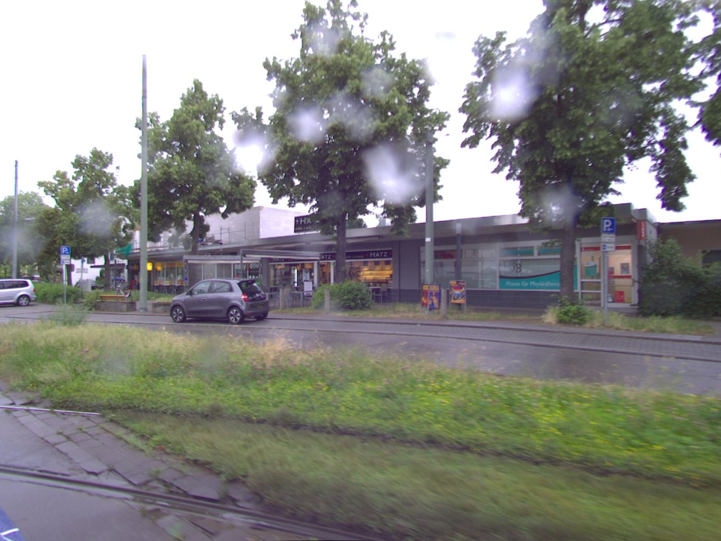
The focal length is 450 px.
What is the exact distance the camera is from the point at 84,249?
34467 mm

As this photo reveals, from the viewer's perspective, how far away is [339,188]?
1800 cm

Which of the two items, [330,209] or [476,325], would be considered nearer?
[476,325]

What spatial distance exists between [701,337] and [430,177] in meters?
8.98

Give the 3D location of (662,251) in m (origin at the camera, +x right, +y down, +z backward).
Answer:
(10.48, -0.64, -16.45)

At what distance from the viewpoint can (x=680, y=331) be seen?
11827 mm

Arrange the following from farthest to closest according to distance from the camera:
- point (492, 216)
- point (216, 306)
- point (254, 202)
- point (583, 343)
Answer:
point (254, 202)
point (492, 216)
point (216, 306)
point (583, 343)

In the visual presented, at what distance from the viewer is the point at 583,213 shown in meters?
13.0

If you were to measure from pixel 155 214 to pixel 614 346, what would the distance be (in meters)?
21.8

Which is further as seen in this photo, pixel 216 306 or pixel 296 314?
pixel 296 314

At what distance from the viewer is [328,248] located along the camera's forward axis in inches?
1071

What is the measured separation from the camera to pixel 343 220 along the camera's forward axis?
757 inches

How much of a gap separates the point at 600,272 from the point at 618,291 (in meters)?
0.95

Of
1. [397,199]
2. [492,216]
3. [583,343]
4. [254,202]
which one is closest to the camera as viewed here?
[583,343]

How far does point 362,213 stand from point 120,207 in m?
23.5

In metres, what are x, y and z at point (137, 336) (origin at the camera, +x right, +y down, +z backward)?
(-3.76, 1.08, -7.33)

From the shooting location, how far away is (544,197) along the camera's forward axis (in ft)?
40.8

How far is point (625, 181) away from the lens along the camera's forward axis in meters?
14.1

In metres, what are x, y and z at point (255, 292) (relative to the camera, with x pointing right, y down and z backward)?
(-3.64, 0.75, -15.33)

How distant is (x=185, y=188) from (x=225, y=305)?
11911mm

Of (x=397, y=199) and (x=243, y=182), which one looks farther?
(x=243, y=182)

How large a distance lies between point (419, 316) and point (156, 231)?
18.1 meters

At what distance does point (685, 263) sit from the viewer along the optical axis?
16.3 m
